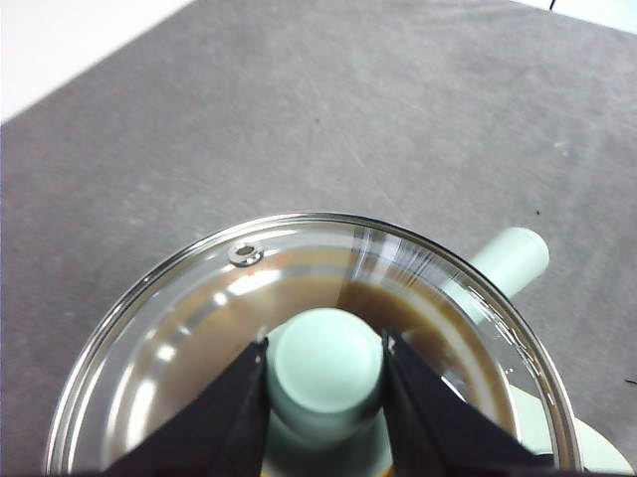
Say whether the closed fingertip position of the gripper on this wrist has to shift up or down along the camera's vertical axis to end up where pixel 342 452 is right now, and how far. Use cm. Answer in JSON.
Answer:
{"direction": "down", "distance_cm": 2.4}

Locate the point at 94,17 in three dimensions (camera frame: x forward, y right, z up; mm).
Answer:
(534, -273, 261)

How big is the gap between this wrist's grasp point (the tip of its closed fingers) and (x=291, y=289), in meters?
0.054

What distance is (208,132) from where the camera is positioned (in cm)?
47.9

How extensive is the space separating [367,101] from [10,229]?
37.5 centimetres

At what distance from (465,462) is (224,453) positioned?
40mm

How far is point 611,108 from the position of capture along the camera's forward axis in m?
0.506

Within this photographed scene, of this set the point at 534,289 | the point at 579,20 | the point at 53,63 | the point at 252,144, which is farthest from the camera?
the point at 579,20

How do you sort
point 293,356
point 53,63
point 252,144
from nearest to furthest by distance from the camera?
point 293,356, point 252,144, point 53,63

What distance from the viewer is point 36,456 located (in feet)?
0.965

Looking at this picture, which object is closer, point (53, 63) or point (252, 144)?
point (252, 144)

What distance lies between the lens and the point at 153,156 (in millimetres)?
457

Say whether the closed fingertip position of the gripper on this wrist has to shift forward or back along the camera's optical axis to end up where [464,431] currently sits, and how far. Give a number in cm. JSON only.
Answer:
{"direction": "back", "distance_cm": 4.8}

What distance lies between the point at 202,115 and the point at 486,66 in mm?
343

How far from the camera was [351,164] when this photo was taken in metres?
0.454

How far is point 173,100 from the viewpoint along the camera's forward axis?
1.669ft

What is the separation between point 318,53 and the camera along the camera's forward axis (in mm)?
568

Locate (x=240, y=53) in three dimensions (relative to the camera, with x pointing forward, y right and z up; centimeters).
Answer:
(56.7, -10.7, 23.3)

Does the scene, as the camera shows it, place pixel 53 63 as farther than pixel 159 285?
Yes

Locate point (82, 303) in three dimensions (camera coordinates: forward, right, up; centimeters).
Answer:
(35.9, -19.3, -5.1)

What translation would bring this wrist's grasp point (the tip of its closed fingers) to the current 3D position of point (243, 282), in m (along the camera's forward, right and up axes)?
(0.048, -0.032, 0.013)

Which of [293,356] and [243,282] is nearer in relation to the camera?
[293,356]

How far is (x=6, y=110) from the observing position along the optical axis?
0.489 metres

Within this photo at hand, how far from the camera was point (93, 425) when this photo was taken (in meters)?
0.140

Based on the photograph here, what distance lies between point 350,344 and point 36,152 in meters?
0.473

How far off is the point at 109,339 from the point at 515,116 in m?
0.475

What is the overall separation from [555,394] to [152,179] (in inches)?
15.49
